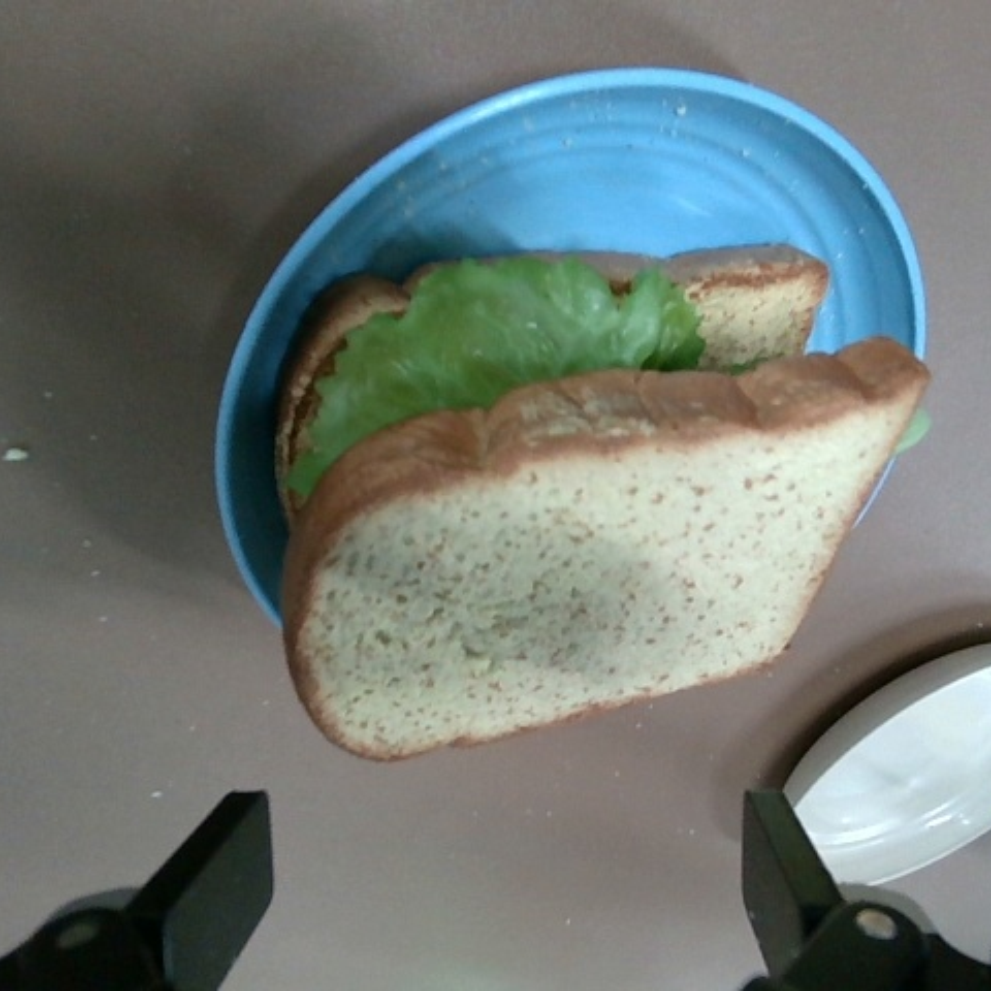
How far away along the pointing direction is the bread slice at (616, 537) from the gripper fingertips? approximately 6 millimeters
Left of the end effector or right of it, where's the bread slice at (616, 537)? right
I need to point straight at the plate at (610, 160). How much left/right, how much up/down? right: 22 millimeters, up: 141 millimeters
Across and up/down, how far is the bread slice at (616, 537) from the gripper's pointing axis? right: 22 millimeters, up: 55 millimeters
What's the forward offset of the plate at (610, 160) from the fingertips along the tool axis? approximately 36 millimeters
